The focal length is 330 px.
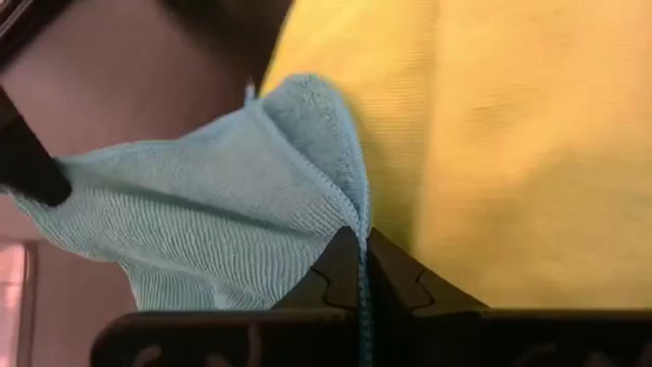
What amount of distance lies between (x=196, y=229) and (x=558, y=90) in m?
0.147

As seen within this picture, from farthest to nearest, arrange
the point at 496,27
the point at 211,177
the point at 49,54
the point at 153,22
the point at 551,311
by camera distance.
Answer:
the point at 49,54 → the point at 153,22 → the point at 211,177 → the point at 496,27 → the point at 551,311

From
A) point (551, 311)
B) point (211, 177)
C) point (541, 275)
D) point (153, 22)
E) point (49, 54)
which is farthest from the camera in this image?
point (49, 54)

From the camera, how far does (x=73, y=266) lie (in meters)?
0.246

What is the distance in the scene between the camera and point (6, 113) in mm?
148

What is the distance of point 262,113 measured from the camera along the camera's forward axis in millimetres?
148

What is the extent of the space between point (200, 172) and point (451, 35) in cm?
12.0

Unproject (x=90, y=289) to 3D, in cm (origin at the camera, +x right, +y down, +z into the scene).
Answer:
(-16.8, 7.2, 23.0)

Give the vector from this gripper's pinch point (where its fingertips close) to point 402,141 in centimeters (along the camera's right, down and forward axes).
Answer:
(1.7, -3.6, 1.2)

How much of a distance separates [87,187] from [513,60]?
0.644 feet

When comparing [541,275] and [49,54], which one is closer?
[541,275]

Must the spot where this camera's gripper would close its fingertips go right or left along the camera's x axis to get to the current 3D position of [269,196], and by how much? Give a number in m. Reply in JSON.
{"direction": "left", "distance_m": 0.035}

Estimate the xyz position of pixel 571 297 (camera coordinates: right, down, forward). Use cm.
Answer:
(6.5, 3.0, 8.7)

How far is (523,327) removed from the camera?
0.035 m

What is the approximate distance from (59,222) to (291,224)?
0.411 ft

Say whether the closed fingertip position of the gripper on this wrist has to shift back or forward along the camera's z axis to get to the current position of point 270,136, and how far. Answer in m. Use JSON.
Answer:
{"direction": "forward", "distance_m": 0.034}

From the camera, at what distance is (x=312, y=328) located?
0.035 m

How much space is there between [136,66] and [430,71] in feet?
0.803

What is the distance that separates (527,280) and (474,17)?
0.090m

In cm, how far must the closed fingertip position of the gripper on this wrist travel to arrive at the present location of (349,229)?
1.0

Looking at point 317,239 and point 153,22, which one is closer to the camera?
point 317,239

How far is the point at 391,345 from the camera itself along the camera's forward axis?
7.0cm

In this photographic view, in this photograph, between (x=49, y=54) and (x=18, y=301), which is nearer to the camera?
(x=18, y=301)

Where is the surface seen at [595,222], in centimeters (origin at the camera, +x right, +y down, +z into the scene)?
(7.2, 1.0, 8.8)

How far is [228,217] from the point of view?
0.146 m

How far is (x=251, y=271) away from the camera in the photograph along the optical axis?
0.448ft

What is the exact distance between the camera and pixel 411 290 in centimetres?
6.5
